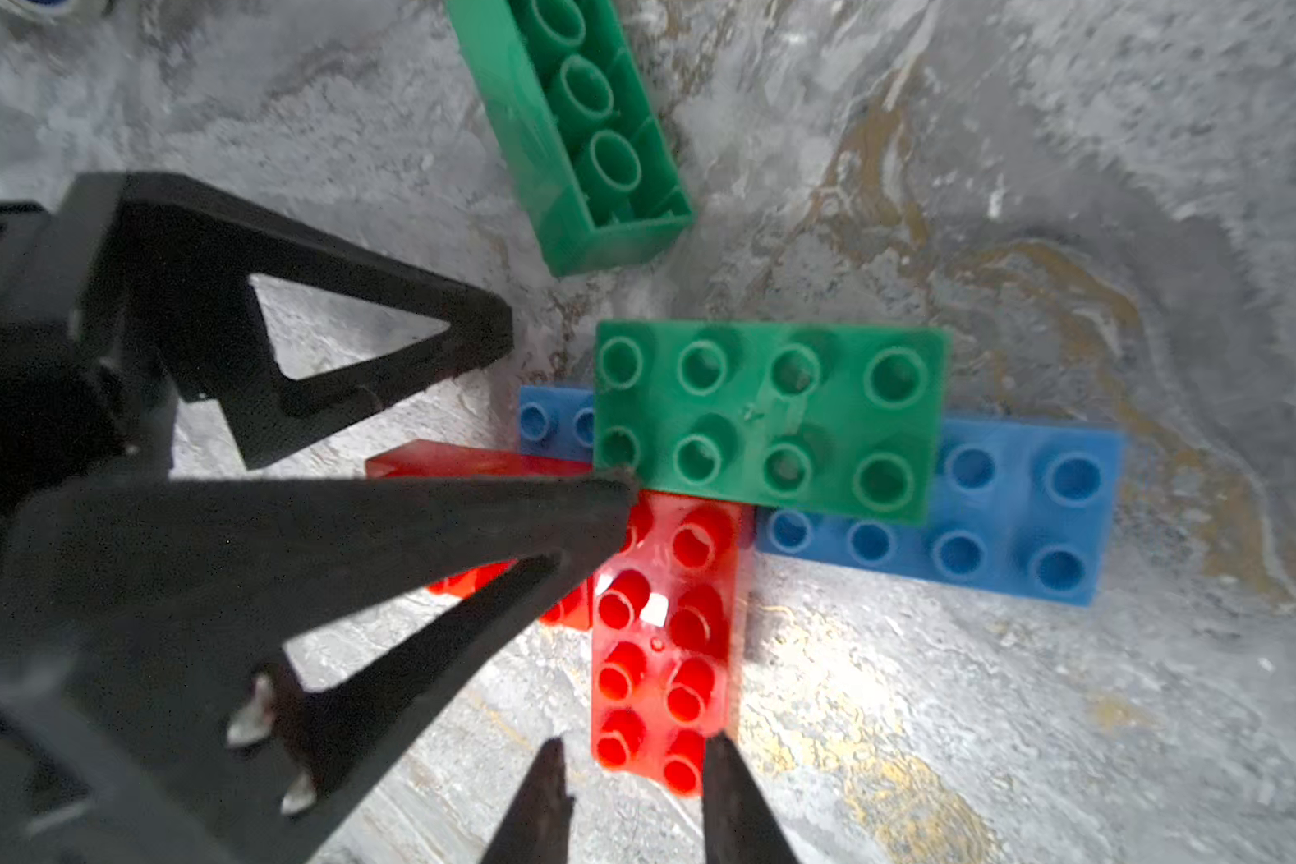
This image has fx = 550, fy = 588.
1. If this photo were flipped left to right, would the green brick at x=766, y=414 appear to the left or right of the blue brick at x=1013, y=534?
right
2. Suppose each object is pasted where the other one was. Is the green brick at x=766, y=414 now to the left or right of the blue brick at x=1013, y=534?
right
